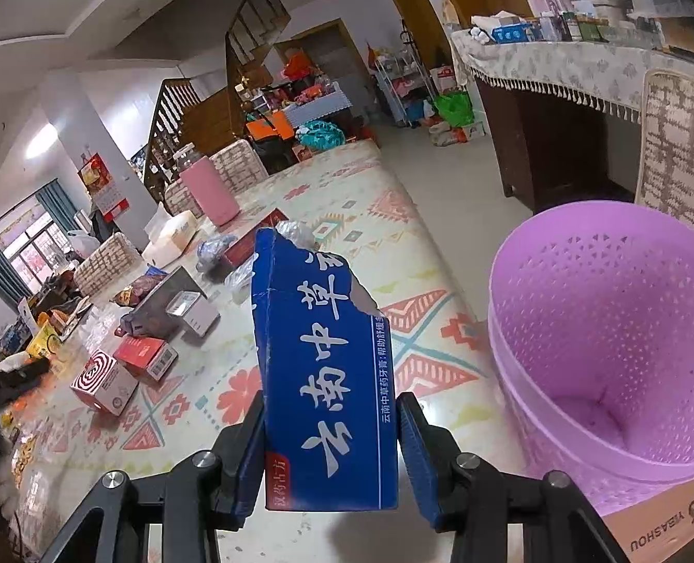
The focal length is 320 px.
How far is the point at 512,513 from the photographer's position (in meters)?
0.06

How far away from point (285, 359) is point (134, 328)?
34.0cm

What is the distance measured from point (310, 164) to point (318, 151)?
2.01 meters

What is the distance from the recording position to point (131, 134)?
12.668 feet

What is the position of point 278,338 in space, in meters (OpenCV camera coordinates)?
(-0.023, 0.019, 0.103)

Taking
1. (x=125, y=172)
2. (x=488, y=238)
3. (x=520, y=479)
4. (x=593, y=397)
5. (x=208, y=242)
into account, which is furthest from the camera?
(x=125, y=172)

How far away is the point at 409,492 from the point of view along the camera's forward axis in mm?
123

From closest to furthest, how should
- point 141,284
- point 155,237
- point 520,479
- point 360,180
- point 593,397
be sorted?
point 520,479 < point 593,397 < point 141,284 < point 360,180 < point 155,237

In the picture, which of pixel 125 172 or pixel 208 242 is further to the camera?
pixel 125 172

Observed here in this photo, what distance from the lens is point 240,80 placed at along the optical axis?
267.4 centimetres

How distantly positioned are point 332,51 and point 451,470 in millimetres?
5252

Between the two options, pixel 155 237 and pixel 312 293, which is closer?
pixel 312 293

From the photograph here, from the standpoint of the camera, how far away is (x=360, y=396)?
10.3 centimetres

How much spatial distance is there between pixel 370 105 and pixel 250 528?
16.598 ft

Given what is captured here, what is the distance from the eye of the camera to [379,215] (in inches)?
13.75

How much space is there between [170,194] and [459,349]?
4.021ft

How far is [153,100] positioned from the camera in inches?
152.04

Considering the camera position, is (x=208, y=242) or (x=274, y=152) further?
(x=274, y=152)

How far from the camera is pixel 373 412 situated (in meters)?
0.10

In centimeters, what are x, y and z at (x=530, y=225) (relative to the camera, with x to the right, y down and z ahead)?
(13.1, -4.3, 19.9)

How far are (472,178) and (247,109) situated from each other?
2.12 m

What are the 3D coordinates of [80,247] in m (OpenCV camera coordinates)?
(-2.803, -0.463, 2.490)

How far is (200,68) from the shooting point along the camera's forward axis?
3.98 meters
